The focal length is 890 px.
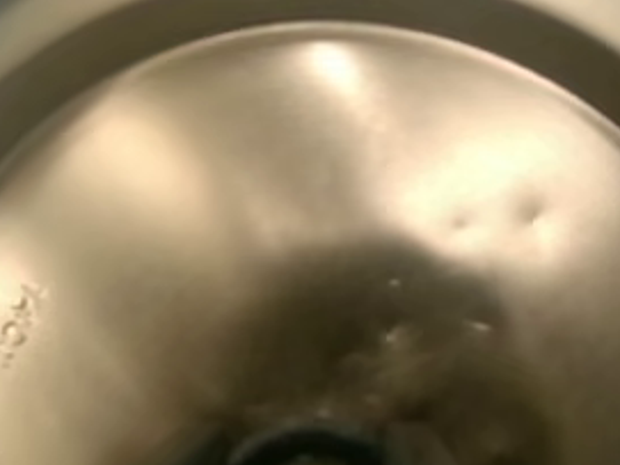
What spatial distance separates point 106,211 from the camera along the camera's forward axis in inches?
6.07

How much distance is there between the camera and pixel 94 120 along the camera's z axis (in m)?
0.155

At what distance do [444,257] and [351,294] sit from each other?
0.017 meters

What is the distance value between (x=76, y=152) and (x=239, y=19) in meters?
0.035

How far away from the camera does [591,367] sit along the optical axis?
14.5 cm

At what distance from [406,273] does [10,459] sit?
74 millimetres

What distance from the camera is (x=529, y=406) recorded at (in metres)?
0.146

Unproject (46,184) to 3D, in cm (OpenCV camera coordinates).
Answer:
(-4.4, -0.8, 15.6)

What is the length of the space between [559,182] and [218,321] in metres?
0.061

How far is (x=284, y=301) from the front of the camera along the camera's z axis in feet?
0.491

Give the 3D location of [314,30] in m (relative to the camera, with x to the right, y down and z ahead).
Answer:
(0.001, -0.034, 0.150)

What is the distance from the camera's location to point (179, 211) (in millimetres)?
152

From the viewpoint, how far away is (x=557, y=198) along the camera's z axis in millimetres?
145

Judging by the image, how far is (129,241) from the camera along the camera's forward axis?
0.504 feet

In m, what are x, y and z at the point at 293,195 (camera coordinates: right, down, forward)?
(-0.002, -0.006, 0.150)

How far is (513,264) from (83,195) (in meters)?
0.073

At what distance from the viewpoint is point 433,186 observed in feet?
0.483

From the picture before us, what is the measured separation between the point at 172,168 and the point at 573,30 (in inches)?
2.74
